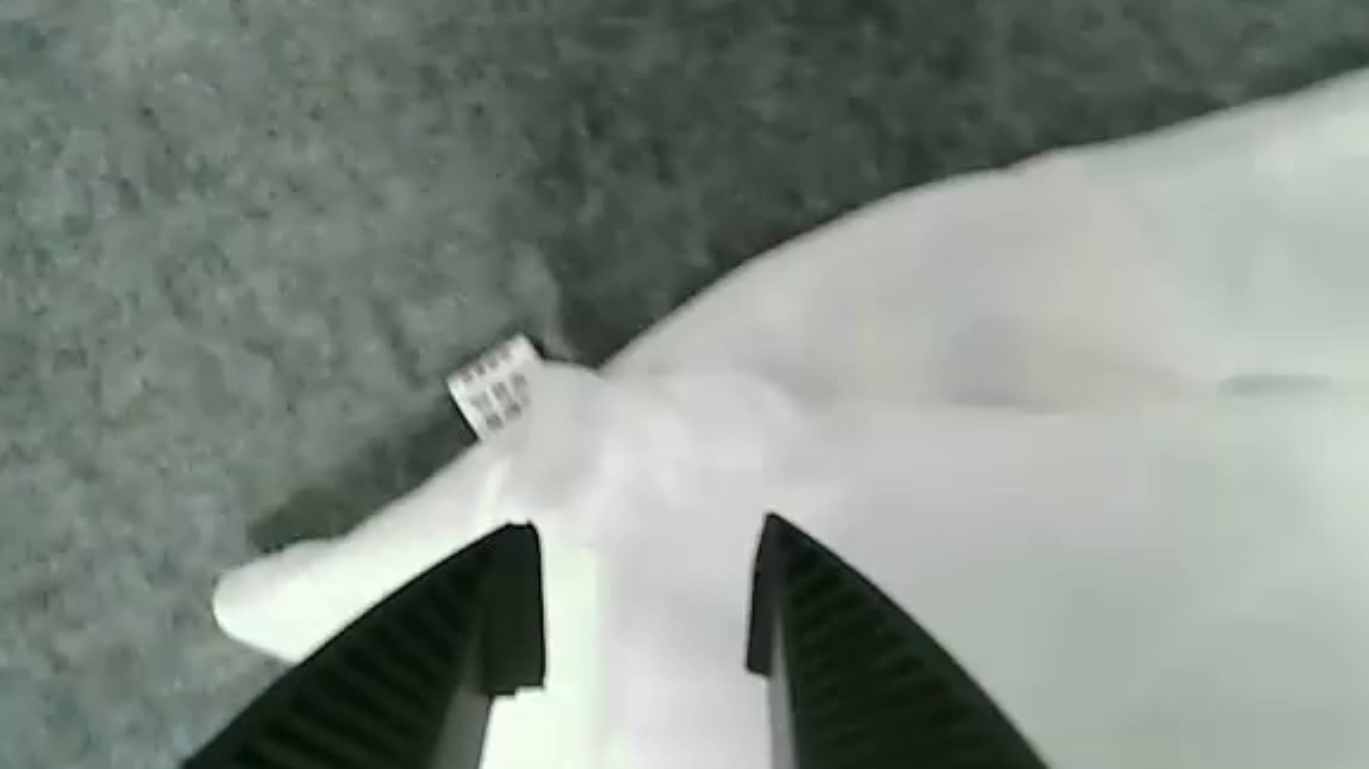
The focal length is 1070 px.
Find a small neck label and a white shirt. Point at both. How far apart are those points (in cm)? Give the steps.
Small neck label: pixel (494, 390), depth ≈ 15.9 cm
White shirt: pixel (990, 430), depth ≈ 16.2 cm
Difference across the image ≈ 7.5 cm
Depth difference = 16.2 − 15.9 = 0.3 cm
Straight-line distance = √(difference across the image² + depth difference²) = √(7.5² + 0.3²) = 7.5 cm
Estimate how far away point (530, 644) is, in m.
0.124
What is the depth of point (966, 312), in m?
0.155
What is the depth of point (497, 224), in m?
0.150
